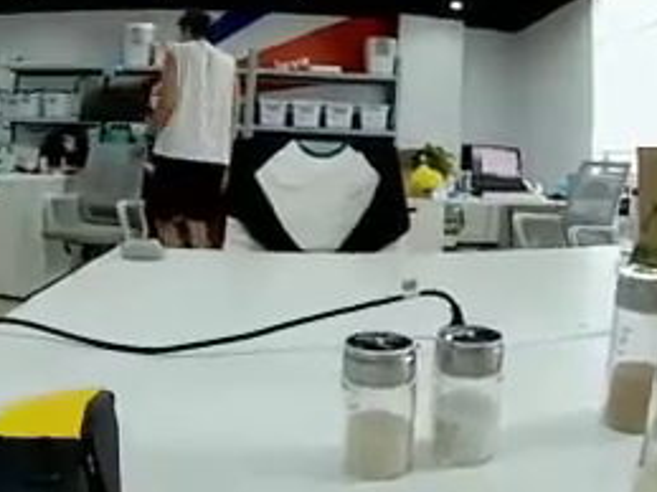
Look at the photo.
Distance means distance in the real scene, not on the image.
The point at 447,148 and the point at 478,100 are 0.60 meters apart.
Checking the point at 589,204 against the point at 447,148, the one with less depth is the point at 589,204.
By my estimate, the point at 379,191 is 1.35 meters from the camera.
